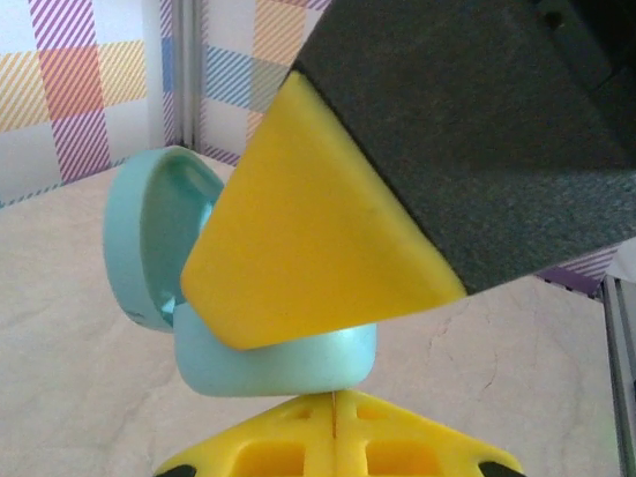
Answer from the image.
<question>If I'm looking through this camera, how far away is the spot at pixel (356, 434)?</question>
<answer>About 6.9 cm</answer>
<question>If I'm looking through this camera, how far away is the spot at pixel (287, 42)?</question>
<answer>About 71.1 cm</answer>
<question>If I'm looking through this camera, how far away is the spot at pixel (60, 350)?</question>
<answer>About 39.0 cm</answer>
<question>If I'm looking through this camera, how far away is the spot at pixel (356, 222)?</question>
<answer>About 5.4 cm</answer>
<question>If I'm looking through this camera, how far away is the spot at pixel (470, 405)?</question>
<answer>About 40.1 cm</answer>
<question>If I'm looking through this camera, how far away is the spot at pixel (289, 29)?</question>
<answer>About 70.1 cm</answer>
